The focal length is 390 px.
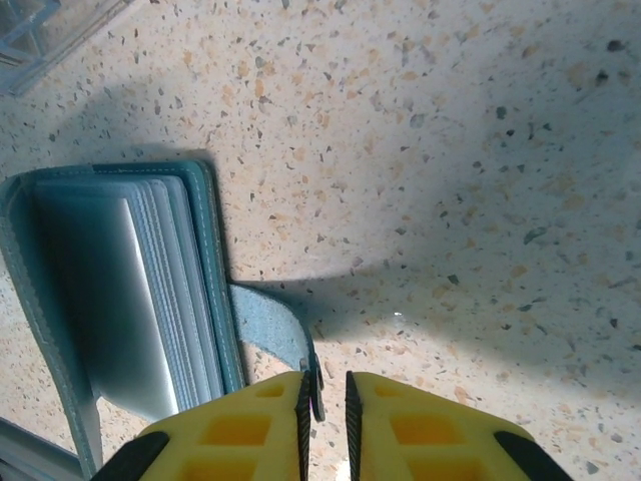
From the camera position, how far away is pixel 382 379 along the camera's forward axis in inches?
3.25

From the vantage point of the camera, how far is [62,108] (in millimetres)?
147

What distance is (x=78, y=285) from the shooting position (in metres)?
0.140

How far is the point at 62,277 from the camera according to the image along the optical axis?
0.144m

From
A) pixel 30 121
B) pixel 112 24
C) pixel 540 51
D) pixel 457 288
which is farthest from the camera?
pixel 30 121

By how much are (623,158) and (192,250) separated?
4.36 inches

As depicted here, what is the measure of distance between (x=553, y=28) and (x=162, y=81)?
0.347 feet

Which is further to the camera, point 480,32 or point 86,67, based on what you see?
point 86,67

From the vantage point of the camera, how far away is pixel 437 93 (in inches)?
3.43

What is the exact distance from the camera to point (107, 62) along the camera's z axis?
0.426 feet

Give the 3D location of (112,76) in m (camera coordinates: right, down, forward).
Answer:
(-0.070, -0.057, 0.131)

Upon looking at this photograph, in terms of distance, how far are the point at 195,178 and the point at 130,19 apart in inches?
2.11

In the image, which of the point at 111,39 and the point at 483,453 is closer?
the point at 483,453

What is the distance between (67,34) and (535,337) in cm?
17.3

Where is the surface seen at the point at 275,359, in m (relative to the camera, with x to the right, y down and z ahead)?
(-0.016, 0.040, 0.136)

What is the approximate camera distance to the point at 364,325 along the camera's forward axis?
0.115 m

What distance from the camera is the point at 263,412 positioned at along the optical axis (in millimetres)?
69

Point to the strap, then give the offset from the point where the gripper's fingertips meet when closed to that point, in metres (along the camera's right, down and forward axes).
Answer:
[271,321], offset (-0.018, -0.010, 0.033)
